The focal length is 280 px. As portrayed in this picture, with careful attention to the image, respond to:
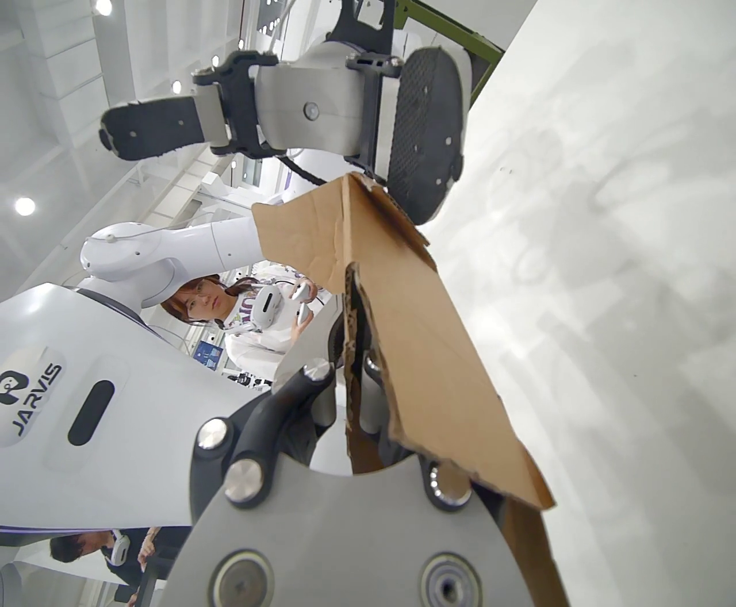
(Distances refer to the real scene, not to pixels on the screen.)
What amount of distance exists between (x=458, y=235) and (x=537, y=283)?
17.4 cm

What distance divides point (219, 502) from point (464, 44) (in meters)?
0.894

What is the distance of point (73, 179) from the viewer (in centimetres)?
351.0

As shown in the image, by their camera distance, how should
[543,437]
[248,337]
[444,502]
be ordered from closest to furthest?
[444,502]
[543,437]
[248,337]

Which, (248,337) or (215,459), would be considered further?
(248,337)

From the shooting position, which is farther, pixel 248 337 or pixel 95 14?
pixel 95 14

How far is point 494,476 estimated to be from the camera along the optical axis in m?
0.062

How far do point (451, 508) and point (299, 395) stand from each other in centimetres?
4.5

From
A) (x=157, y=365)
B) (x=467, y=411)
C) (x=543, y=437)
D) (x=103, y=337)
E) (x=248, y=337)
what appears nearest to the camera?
(x=467, y=411)

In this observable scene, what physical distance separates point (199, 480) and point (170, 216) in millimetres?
6043

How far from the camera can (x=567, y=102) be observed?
26.5cm

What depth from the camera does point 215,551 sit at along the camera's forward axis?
0.153 ft

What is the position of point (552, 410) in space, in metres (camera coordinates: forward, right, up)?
(0.214, 0.157, -0.102)

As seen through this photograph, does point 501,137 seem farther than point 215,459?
Yes

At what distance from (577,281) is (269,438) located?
0.849 ft

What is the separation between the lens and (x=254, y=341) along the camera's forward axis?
940 mm

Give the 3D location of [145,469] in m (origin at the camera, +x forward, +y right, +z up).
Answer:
(0.299, -0.255, -0.216)

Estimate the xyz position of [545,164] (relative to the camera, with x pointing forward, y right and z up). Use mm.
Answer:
(279, 194, 129)

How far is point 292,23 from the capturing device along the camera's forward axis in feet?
16.580

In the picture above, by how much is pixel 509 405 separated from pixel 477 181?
0.993ft

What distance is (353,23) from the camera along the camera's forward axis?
16.3 centimetres

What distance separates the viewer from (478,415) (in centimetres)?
7.5

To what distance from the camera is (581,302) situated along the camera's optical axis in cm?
21.3
